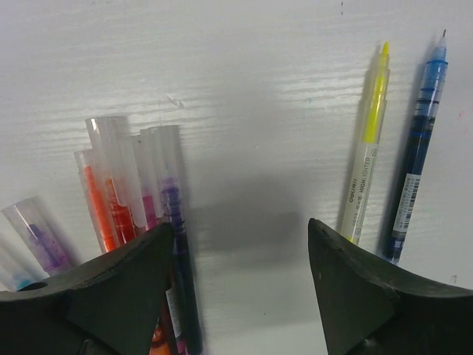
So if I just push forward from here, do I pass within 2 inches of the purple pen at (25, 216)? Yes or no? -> No
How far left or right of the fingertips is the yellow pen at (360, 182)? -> Right: 2.4 inches
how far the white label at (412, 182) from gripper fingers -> 3.5 inches
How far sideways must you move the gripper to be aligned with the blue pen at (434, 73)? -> Right: 3.6 inches
